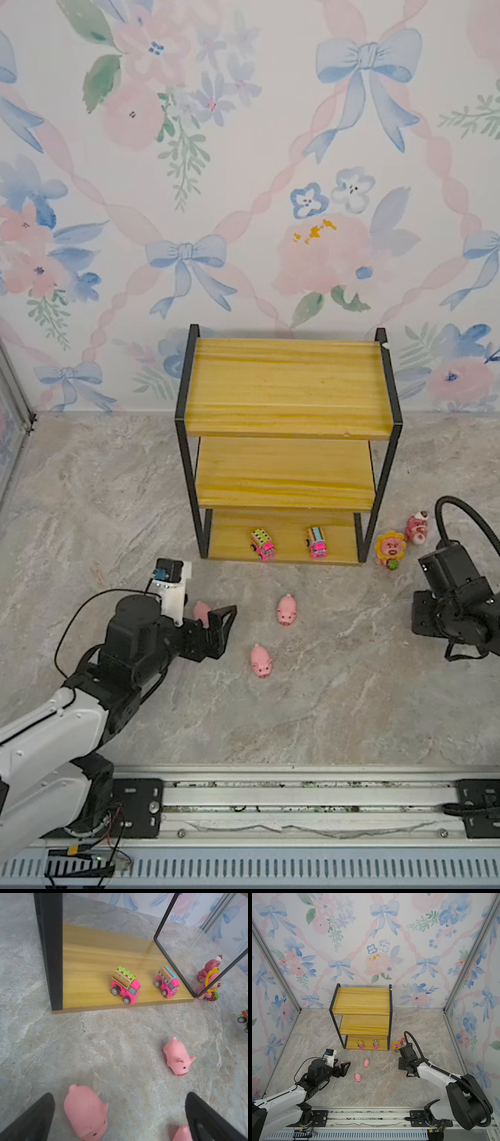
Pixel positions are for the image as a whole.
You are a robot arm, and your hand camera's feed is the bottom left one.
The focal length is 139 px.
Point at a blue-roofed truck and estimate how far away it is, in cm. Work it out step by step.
Pixel: (167, 982)
Endpoints: (158, 972), (176, 992)
Apparent size = √((176 − 158)² + (992 − 972)²) = 27 px
Actual size ≈ 5.0 cm
Distance = focal length × actual size ÷ apparent size = 139 × 5.0 ÷ 27 = 25.7 cm
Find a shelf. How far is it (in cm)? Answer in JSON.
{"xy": [96, 948], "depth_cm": 27.5}
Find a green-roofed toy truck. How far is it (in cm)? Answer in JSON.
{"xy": [125, 985], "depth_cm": 21.0}
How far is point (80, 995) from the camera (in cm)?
20.2
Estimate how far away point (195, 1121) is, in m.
0.082
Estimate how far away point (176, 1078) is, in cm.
20.0
